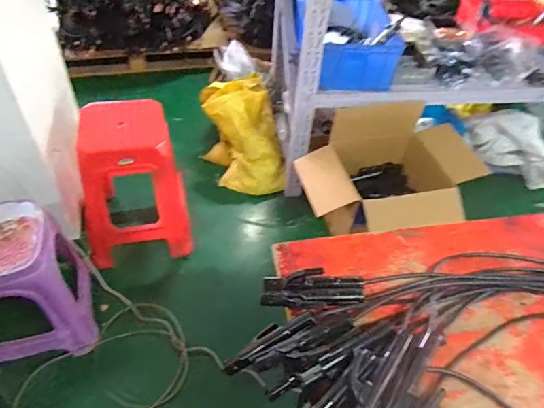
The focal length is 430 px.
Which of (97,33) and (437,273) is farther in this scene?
(97,33)

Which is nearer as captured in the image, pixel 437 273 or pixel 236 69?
pixel 437 273

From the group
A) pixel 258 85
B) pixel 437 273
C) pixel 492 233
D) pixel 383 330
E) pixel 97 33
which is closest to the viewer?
pixel 383 330

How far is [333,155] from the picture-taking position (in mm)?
1683

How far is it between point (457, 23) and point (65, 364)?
228.8 cm

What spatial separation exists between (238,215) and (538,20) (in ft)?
5.537

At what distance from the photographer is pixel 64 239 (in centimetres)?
145.0

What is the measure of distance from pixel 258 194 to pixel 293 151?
33.6 centimetres

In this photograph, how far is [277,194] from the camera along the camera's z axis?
212.8 cm

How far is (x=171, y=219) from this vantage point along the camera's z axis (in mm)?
1676

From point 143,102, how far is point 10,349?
3.036 ft

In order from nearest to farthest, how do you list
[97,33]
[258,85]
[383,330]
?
[383,330]
[258,85]
[97,33]

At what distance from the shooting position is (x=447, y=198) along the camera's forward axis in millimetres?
1586

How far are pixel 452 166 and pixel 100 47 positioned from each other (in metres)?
1.975

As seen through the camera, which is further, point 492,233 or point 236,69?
point 236,69

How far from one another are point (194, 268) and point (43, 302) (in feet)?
1.868

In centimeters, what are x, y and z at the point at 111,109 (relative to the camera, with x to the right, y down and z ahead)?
(-54.9, -32.3, 145.7)

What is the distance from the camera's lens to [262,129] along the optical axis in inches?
82.49

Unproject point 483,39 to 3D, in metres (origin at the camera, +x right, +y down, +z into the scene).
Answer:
(0.928, -0.719, 1.884)

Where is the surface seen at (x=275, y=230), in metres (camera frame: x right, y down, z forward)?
(0.014, 0.126, 2.004)

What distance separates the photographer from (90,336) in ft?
4.921

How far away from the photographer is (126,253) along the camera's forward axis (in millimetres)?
1675

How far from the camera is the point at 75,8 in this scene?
88.54 inches
